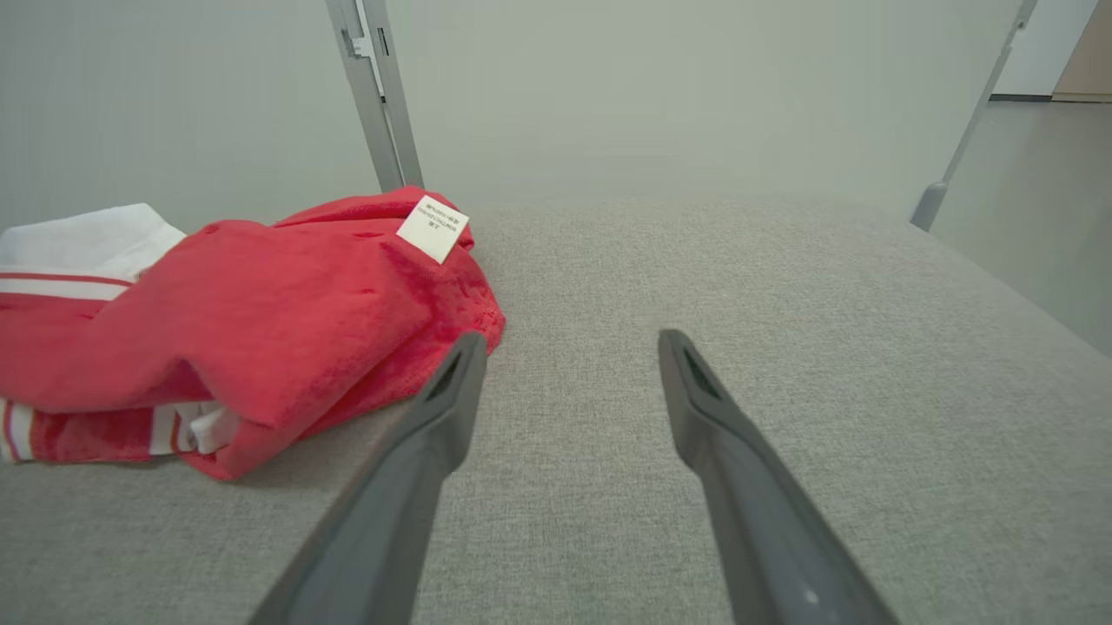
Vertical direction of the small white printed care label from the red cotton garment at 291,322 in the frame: up
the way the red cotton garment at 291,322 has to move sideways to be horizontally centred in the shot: right.
